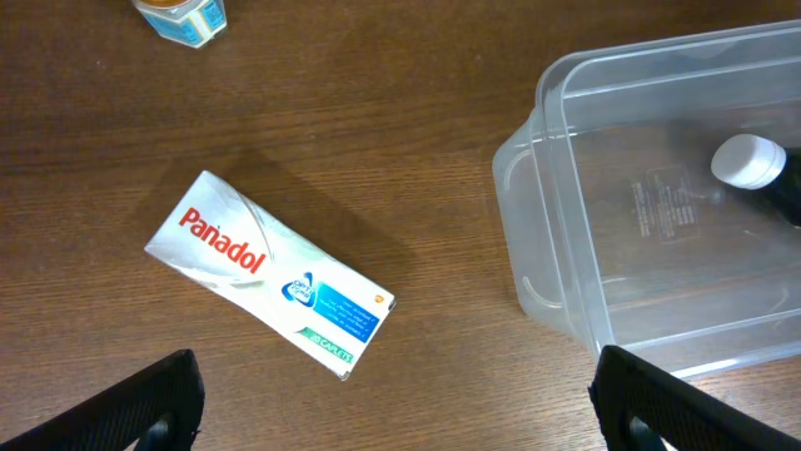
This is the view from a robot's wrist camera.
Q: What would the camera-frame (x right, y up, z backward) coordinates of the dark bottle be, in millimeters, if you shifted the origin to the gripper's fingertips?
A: (209, 70, -142)
